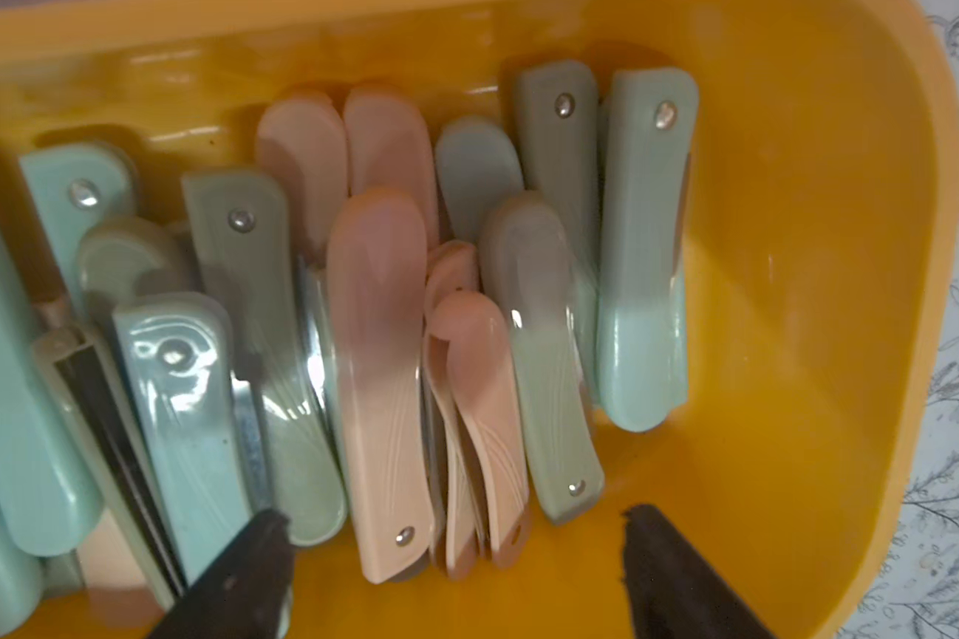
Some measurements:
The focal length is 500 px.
### Which side of the fingers is the pink fruit knives near [377, 360] on, and how far over? In centimeters, please.
left 2.0

### What is the forward (approach-axis) distance from the jaw tips to the pink fruit knives near [377, 360]? In centimeters, please.
3.9

